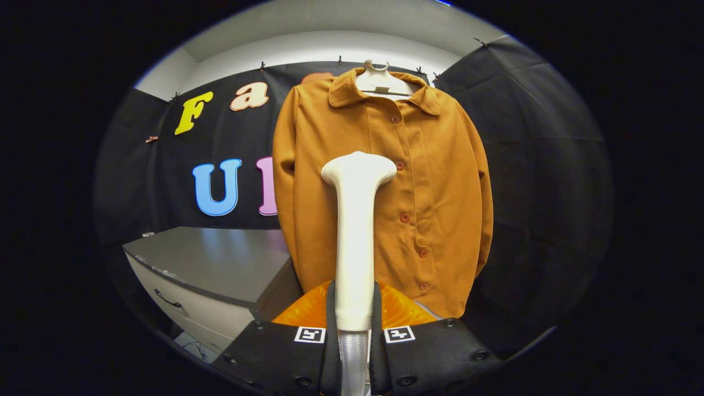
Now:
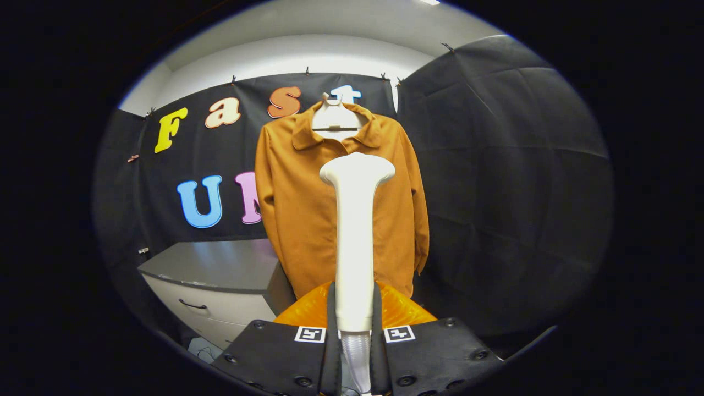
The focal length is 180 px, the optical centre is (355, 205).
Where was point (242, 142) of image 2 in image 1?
[267, 126]
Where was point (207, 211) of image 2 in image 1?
[221, 197]
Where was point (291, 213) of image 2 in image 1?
[314, 186]
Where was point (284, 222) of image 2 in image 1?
[303, 200]
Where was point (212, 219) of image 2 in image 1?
[225, 206]
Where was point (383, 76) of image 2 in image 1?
[418, 70]
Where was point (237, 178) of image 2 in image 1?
[259, 163]
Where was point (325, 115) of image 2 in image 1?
[369, 80]
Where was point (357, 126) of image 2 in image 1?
[408, 93]
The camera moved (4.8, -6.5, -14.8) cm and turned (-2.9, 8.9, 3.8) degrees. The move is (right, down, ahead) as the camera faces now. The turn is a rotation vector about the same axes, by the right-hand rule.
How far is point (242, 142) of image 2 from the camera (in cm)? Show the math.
Same point in image 1: (267, 126)
Lens distortion: too large to triangulate
Depth: about 82.7 cm
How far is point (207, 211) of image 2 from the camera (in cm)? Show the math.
Same point in image 1: (221, 197)
Lens distortion: too large to triangulate
Depth: about 78.2 cm
